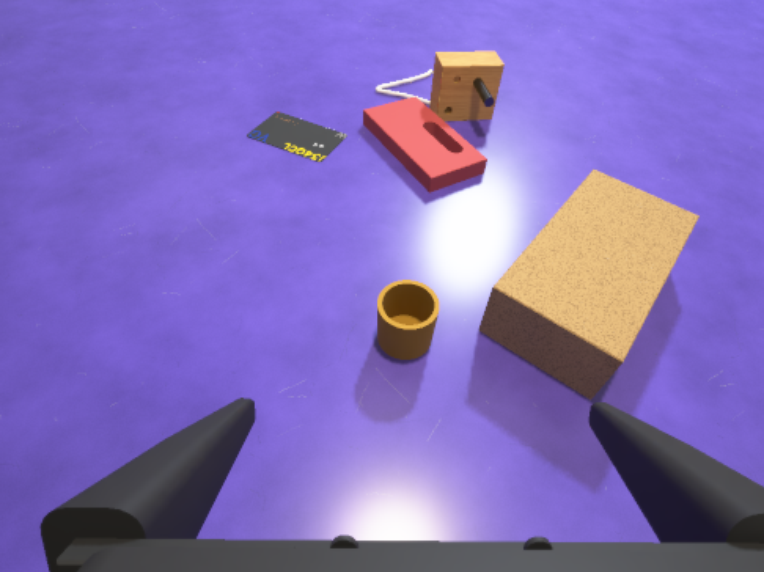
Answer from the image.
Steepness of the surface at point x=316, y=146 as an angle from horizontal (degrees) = 0 deg
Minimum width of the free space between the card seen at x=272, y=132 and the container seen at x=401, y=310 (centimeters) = 19.3 centimetres
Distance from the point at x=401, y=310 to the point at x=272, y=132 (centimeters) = 25.9 centimetres
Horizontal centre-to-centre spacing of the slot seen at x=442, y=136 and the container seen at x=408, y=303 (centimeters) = 22.8 centimetres
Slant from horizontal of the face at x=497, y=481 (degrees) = 0 deg
